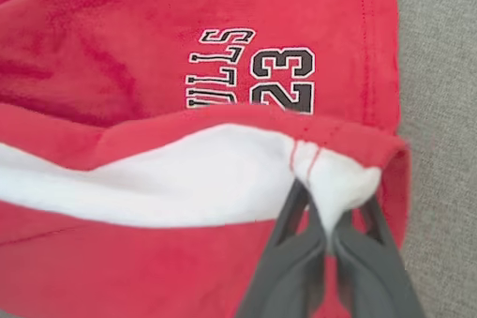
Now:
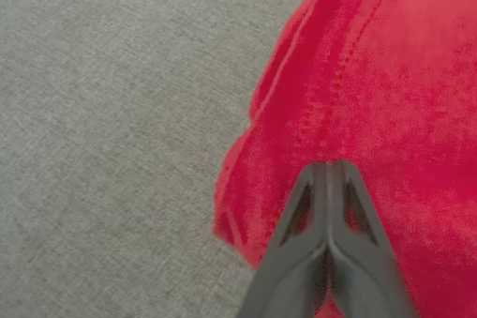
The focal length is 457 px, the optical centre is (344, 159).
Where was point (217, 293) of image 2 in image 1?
out of view
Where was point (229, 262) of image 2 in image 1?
out of view
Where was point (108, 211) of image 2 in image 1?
out of view
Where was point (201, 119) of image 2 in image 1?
out of view
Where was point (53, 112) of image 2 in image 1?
out of view
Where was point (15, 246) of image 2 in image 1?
out of view
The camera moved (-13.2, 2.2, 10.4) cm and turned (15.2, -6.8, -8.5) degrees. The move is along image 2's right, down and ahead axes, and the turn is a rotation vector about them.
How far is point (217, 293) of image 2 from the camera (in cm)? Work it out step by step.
In image 1: out of view, so can't triangulate
Depth by eye ≈ 13.5 cm
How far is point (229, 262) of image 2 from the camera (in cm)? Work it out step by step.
In image 1: out of view, so can't triangulate
Depth by eye ≈ 13.9 cm
